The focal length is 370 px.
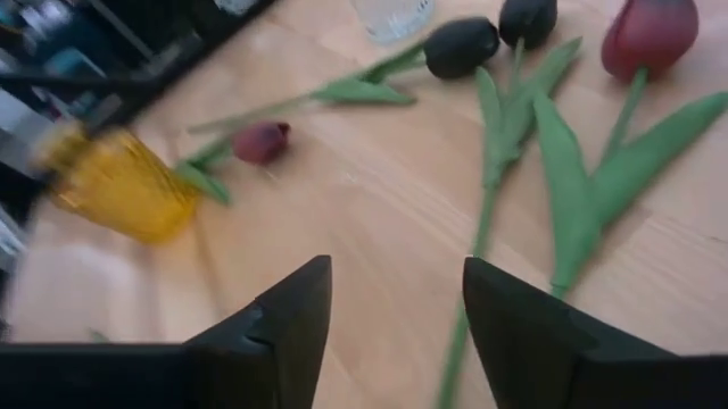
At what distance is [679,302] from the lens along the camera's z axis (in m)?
0.124

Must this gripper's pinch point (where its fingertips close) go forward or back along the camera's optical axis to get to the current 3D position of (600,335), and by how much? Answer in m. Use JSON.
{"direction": "back", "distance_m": 0.047}

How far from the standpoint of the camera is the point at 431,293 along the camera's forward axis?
0.167 metres

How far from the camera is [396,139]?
240 mm

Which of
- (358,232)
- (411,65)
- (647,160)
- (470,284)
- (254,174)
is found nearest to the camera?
(470,284)

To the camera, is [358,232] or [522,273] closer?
[522,273]

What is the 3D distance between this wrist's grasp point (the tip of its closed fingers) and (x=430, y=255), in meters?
0.073

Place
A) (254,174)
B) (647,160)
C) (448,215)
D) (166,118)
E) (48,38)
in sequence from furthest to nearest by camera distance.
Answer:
(48,38) > (166,118) > (254,174) > (448,215) > (647,160)

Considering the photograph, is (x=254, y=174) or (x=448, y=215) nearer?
(x=448, y=215)

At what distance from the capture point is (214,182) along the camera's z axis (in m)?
0.305

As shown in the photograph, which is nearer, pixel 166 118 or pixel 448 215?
pixel 448 215

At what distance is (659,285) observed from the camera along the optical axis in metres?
0.129

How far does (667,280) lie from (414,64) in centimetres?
20.3

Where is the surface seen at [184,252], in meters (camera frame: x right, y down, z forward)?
(-0.137, 0.035, 0.277)

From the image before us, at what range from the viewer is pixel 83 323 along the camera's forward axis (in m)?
0.285

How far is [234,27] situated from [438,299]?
52.1 centimetres

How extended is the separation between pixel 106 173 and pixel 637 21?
0.322 m

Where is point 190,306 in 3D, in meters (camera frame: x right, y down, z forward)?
(-0.114, 0.065, 0.238)

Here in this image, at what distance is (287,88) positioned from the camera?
35.6cm

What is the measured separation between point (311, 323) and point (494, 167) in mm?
139

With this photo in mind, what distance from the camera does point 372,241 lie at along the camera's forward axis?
20.0cm

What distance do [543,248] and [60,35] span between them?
2.562 metres

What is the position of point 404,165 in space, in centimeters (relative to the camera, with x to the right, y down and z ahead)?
(2.3, -2.5, 22.3)

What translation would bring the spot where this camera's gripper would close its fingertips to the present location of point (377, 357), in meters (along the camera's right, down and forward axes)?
(-0.006, 0.048, 0.053)

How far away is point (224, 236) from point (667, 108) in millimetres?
267

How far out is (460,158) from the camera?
206 millimetres

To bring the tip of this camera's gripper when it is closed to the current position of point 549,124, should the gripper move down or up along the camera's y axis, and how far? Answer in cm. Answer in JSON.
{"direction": "up", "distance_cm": 5.9}
